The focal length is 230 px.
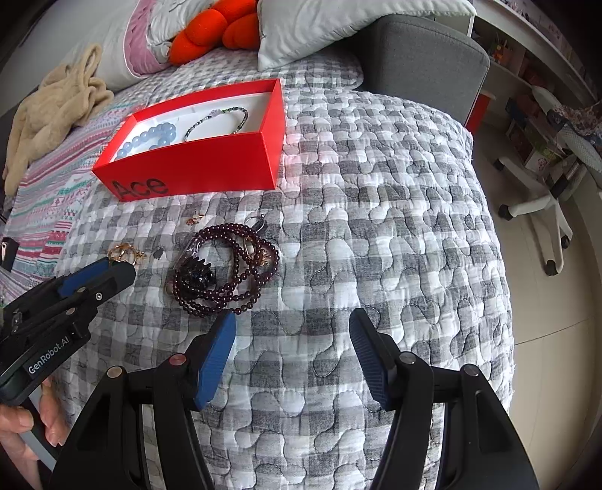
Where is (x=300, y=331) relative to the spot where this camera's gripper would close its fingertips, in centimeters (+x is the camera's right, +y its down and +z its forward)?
(0.2, 0.9, 0.3)

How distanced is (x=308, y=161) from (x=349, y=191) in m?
0.048

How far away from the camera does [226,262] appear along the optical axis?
0.515ft

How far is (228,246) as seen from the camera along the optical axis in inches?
6.41

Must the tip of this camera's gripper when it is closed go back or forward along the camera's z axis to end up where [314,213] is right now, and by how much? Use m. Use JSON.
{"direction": "forward", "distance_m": 0.039}

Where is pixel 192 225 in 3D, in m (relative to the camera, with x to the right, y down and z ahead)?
(-0.083, -0.024, 0.175)

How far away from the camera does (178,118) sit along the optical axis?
18.9 centimetres

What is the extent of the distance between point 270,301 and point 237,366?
46 mm

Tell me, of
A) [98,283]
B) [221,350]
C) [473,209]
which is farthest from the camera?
[473,209]

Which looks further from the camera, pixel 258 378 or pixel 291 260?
pixel 291 260

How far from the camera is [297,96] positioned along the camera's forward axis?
24.9 cm

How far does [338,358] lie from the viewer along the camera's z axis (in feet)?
0.406

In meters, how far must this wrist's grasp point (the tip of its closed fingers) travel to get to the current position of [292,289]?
0.021

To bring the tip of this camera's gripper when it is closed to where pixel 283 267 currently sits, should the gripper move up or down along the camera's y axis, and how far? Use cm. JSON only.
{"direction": "up", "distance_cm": 2.8}

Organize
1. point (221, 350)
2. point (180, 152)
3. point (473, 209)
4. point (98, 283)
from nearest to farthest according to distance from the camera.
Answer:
1. point (221, 350)
2. point (98, 283)
3. point (180, 152)
4. point (473, 209)

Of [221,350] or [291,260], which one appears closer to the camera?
[221,350]

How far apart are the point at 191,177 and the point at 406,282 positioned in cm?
18.1

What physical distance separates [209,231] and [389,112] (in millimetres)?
240

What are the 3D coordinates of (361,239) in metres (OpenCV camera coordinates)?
(0.047, -0.010, 0.156)

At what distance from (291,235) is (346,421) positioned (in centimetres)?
12.7

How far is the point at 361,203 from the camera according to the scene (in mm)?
168

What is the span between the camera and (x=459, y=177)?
0.583ft

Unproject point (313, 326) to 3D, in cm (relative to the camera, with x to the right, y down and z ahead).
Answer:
(1.2, 4.3, 13.2)

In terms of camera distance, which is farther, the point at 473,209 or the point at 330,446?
the point at 473,209

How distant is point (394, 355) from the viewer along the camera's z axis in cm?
7.5

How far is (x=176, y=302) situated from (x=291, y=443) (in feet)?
0.395

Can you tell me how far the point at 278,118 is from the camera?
0.178m
